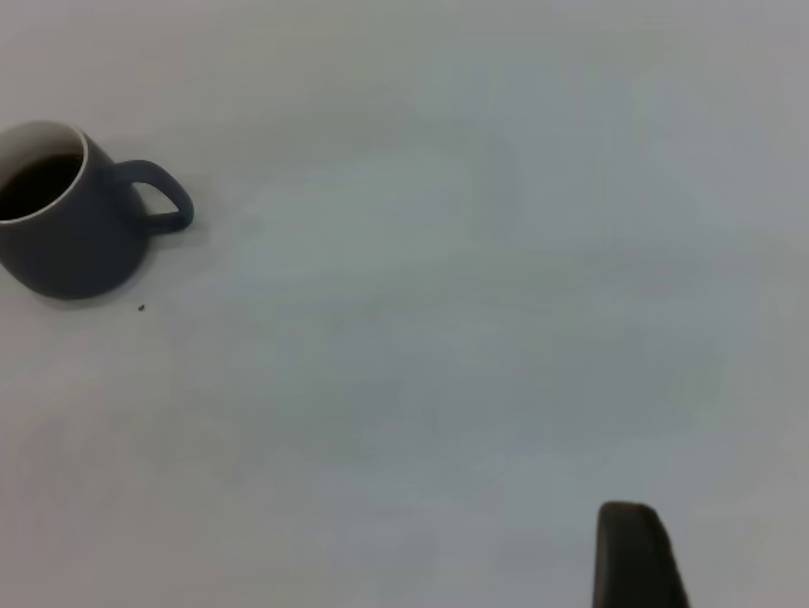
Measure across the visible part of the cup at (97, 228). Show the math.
Actual span ≈ 9.6 cm
Endpoints: (97, 146), (97, 296)
Apparent span = 296 − 146 = 150 px
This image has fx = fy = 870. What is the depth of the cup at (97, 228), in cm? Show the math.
Depth = focal length × actual span ÷ apparent span = 870 × 9.6 ÷ 150 = 55.7 cm
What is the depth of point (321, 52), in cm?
65.2
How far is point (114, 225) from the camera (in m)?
0.539
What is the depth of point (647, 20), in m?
0.645
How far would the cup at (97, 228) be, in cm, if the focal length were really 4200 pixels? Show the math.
Depth = focal length × actual span ÷ apparent span = 4200 × 9.6 ÷ 150 = 268.8 cm
